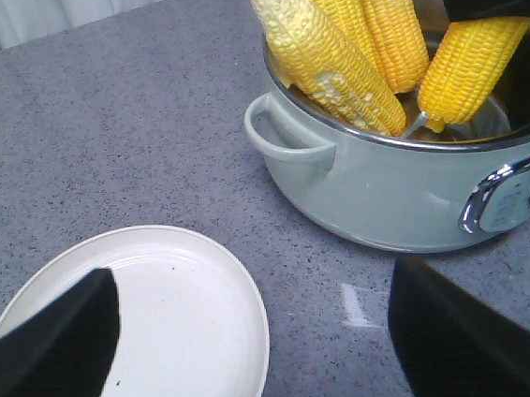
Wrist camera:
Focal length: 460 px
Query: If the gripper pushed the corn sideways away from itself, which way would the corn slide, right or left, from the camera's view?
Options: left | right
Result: right
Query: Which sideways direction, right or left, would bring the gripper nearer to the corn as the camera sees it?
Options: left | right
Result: right
